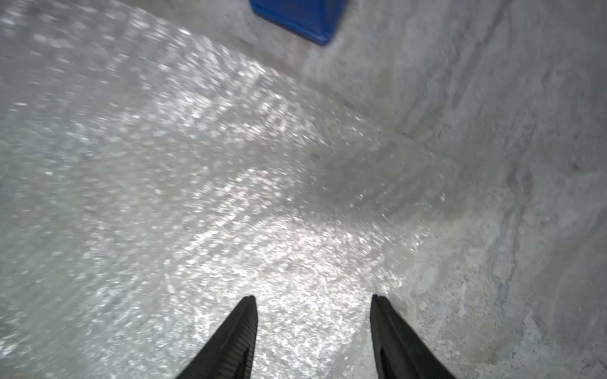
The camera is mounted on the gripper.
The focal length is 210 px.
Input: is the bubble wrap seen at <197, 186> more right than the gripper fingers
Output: nope
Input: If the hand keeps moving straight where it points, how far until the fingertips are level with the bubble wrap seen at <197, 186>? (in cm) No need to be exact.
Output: 9
